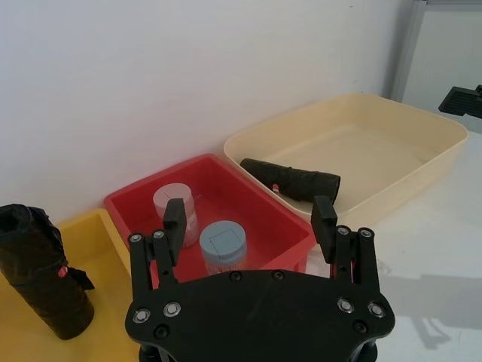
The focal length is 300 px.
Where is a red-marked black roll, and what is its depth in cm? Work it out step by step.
Pixel: (300, 185)
Endpoints: (286, 196), (291, 167)
Size in the image = √((291 - 286)² + (196 - 167)²) = 29 px
Actual size ≈ 4.7 cm
Distance = focal length × actual size / size in the image = 300 × 4.7 / 29 = 48.6 cm
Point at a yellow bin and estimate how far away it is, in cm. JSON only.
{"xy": [91, 237], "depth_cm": 40.1}
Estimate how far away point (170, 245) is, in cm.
14.7
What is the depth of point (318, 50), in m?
0.588
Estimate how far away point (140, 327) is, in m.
0.104
